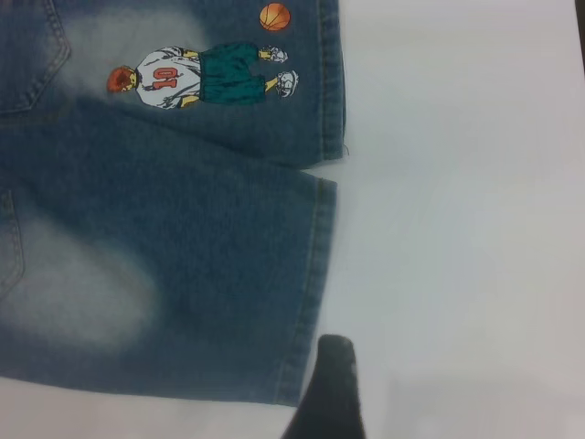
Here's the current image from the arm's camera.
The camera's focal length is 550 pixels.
How far into the scene is the point at column 572, row 46, counting from the camera? Tell me briefly.
Looks like 47.7 cm.
i need the depth for the point at column 313, row 283
Tell me briefly.
43.4 cm or so.
Checking: how far is the point at column 216, row 62 from my camera right now? Answer in a sentence.
It's roughly 49.3 cm from the lens.
Is the camera closer to the point at column 142, row 396 than to the point at column 143, row 80? Write 1 for yes and 0 for no.
1
What's the range from the camera to the point at column 531, row 380? Tell me briefly.
40.9 cm.
Could you work out the distance between the point at column 142, row 396 and the point at column 313, row 283? Answer in a sentence.
They're about 15.6 cm apart.
What's the depth of the point at column 519, row 163 in this frame? Tell me briefly.
45.2 cm from the camera.
